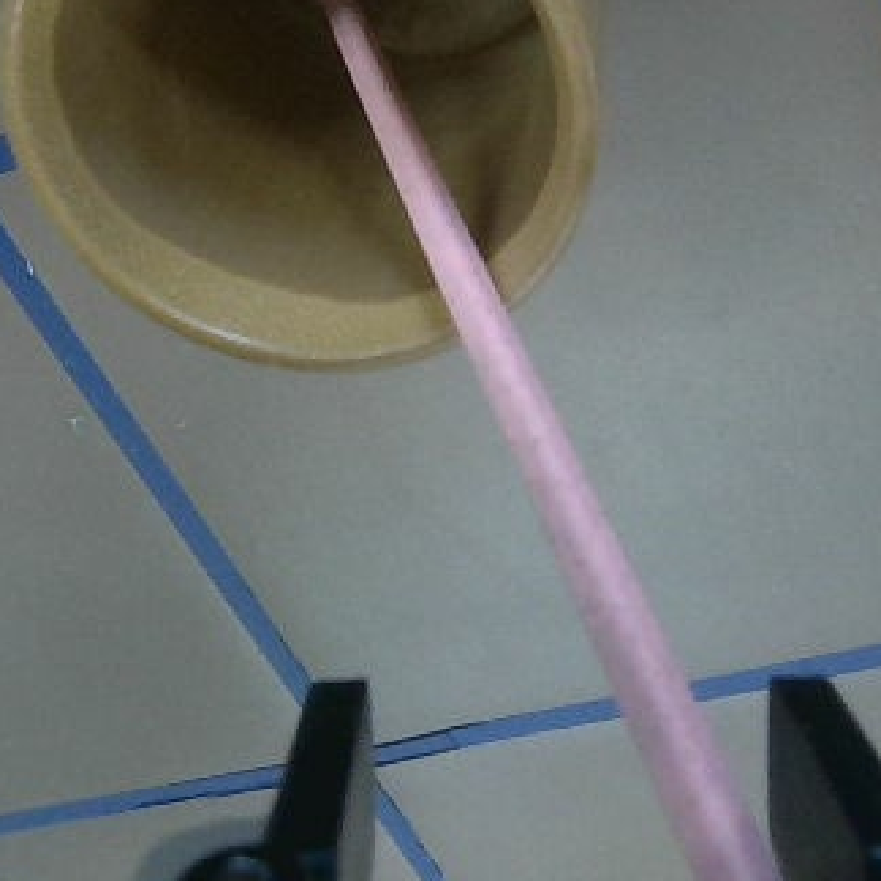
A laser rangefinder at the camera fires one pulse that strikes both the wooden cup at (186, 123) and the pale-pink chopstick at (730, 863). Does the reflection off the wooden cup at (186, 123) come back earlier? no
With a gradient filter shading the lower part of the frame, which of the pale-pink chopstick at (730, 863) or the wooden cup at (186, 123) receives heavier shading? the pale-pink chopstick
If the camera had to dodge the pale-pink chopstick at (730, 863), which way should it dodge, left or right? left
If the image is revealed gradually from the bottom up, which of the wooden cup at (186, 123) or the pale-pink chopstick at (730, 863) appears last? the wooden cup
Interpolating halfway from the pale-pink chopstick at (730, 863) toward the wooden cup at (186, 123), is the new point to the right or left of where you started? left
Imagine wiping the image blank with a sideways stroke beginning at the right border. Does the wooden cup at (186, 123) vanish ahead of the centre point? no
